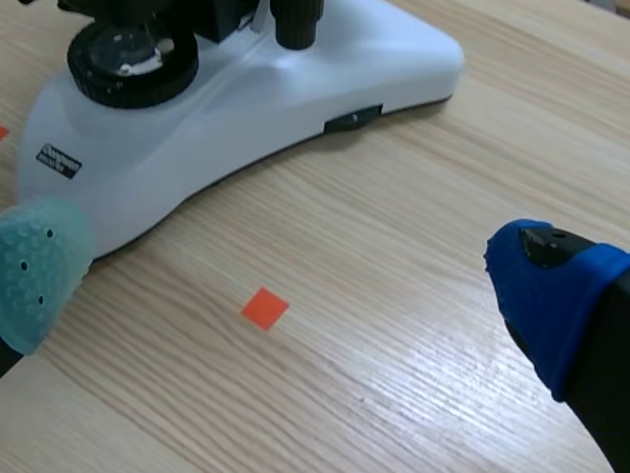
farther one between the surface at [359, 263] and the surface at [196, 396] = The surface at [359, 263]
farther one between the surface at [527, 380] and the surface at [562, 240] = The surface at [527, 380]
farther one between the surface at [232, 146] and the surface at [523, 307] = The surface at [232, 146]
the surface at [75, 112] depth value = 28.7 cm
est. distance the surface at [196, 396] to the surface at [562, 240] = 22.4 cm
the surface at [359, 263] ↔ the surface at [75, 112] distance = 17.4 cm
